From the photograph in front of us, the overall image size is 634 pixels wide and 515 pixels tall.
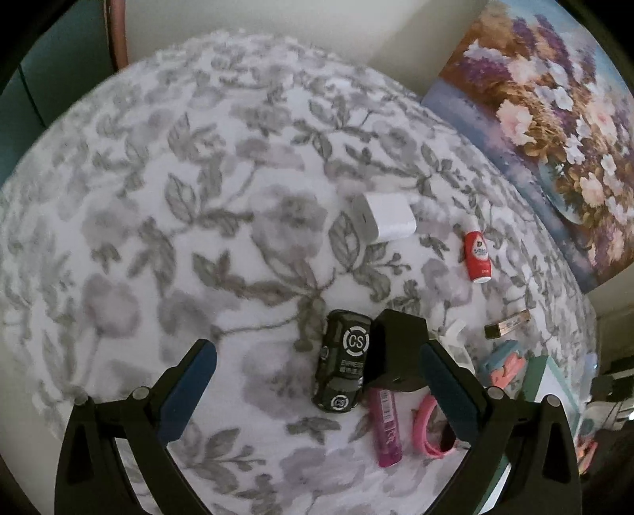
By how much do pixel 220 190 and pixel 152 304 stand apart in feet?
0.358

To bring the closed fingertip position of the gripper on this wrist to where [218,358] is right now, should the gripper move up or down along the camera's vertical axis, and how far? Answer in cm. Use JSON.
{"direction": "down", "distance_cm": 2.4}

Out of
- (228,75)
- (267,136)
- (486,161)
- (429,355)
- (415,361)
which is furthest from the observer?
(486,161)

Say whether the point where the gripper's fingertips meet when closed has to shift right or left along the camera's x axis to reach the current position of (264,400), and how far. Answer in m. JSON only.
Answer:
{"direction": "left", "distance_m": 0.035}

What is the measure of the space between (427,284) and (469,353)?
3.34 inches

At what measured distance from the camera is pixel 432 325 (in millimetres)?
194

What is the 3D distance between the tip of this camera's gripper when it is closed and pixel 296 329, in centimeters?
4.1

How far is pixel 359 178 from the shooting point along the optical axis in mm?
226

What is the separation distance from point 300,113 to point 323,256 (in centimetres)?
18.2

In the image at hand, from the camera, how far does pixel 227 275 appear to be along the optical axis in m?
0.169

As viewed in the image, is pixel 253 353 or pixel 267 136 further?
pixel 267 136

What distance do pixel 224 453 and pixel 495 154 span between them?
0.542m

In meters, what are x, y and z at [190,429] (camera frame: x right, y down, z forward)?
(-0.089, 0.111, 0.128)

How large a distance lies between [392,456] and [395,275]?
0.495 feet

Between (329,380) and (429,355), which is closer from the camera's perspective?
(429,355)

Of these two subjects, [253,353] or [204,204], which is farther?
[204,204]

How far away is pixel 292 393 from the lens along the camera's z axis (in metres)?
0.154

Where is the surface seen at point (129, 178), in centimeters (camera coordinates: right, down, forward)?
(-18.2, -9.2, 17.2)

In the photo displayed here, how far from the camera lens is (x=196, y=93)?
8.83 inches

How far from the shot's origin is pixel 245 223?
18.5cm

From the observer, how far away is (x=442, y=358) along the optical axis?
87 mm

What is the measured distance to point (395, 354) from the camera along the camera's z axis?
0.143 metres

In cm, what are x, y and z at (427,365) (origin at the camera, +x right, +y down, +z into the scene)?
(5.0, 4.2, 9.6)

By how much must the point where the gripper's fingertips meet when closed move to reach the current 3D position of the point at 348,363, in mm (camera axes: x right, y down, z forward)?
(20, 22, 13)

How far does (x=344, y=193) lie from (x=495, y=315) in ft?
0.694

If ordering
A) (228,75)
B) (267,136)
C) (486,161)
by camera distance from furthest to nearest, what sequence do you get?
(486,161) → (228,75) → (267,136)

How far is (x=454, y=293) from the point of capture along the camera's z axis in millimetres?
210
